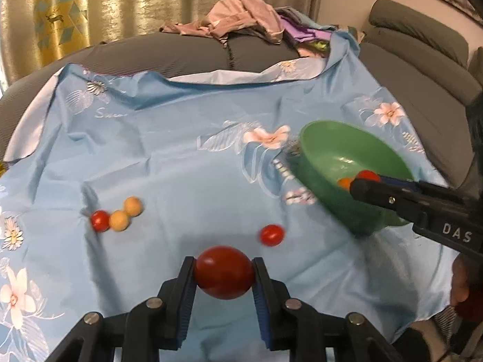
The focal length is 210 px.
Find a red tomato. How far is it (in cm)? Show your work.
Pixel: (222, 271)
Endpoints: (194, 272), (253, 272)
Size in pixels = 253 - 194 = 59 px
True size: about 3.1 cm
Depth = focal length * true size / size in pixels = 210 * 3.1 / 59 = 11.0 cm
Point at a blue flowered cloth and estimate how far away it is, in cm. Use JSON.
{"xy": [203, 155], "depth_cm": 33.5}
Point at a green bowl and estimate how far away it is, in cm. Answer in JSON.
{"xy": [336, 150], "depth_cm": 34.5}
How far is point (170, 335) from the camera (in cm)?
6.5
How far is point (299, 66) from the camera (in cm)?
54.5
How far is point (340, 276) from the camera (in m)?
0.196
